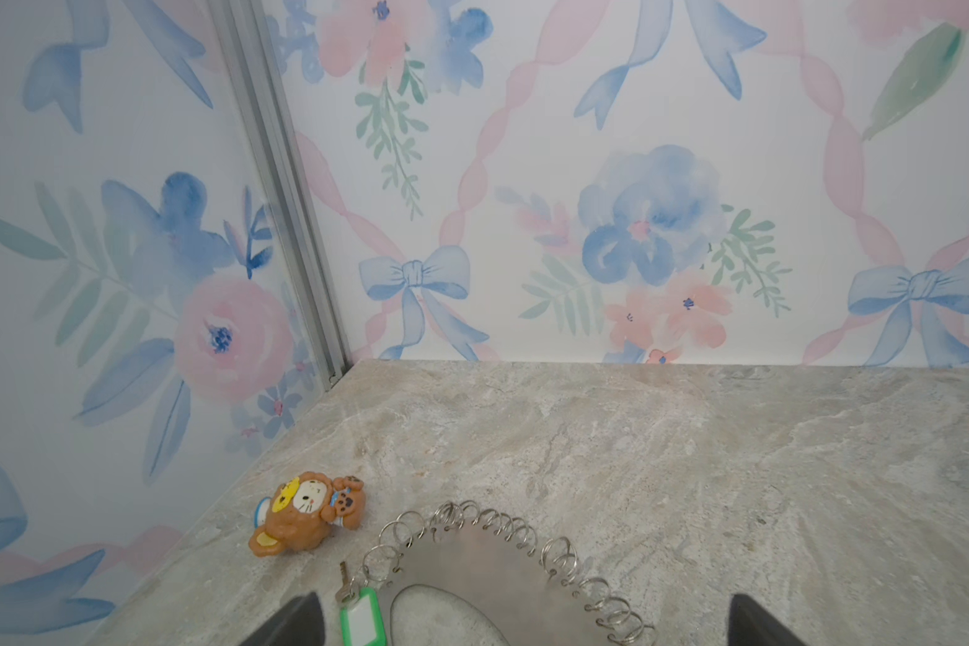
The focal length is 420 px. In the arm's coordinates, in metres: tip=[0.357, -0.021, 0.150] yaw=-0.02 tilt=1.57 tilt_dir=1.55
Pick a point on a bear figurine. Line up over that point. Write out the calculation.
Bear figurine: at (308, 513)
Where the gripper would land: below the picture
Offset right in the picture ≈ -0.146 m
Offset up in the picture ≈ 0.145 m
Picture right, in the arm's axes = (cos(yaw), sin(yaw)) = (cos(-0.02), sin(-0.02)) = (1.000, -0.020)
Picture up, in the arm's axes = (-sin(yaw), cos(yaw)) = (0.020, 1.000)
Move = offset right * picture right + offset up * picture up = -0.146 * (1.000, -0.020) + 0.145 * (0.020, 1.000) = (-0.143, 0.148) m
Target = tip + move = (0.357, -0.021) + (-0.143, 0.148) = (0.214, 0.127) m
Distance to move = sqrt((-0.143)^2 + 0.148^2) = 0.206 m
Lined up already (within 0.02 m)? 0.206 >= 0.02, so no
